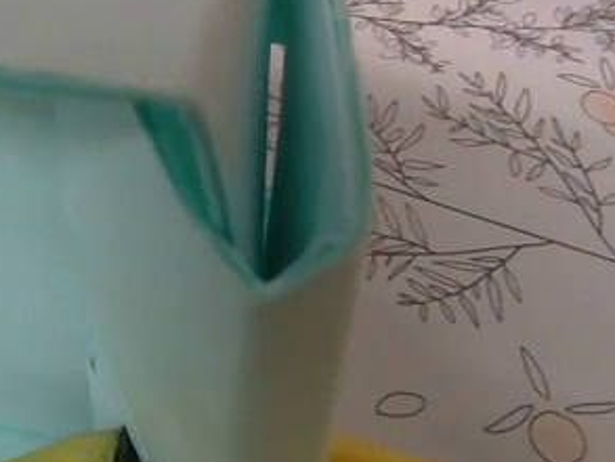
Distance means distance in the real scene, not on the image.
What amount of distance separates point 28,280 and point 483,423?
0.267ft

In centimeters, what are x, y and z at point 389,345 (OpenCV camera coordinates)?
(1.4, 2.0, 15.1)

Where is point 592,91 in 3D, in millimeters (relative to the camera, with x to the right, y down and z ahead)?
(63, -31, 189)

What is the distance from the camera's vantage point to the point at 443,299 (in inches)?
6.18

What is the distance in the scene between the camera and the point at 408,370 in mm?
149

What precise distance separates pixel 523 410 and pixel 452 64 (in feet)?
0.263

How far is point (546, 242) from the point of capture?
16.6cm

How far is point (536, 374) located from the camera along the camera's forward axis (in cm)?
15.1

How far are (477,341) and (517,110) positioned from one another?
5.7cm

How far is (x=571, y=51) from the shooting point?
0.641 ft

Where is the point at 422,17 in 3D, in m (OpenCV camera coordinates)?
(0.027, -0.051, 0.197)

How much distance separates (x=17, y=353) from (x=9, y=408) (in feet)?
0.052

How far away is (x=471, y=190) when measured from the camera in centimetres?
17.1

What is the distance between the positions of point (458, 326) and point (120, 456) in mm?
85

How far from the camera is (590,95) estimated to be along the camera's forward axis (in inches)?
7.41

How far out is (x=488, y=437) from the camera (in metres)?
0.144

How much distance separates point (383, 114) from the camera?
0.589ft
